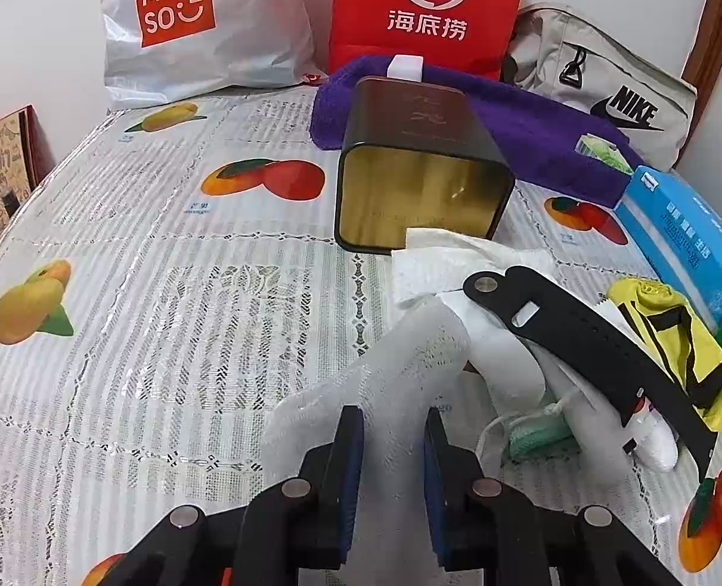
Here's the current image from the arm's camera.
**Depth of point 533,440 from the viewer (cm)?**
11.6 cm.

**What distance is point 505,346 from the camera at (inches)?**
5.1 in.

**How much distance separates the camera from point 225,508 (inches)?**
3.9 in.

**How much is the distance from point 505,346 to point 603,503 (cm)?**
8.0 cm.

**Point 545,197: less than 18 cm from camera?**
Nope.

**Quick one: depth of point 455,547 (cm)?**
5.7 cm.

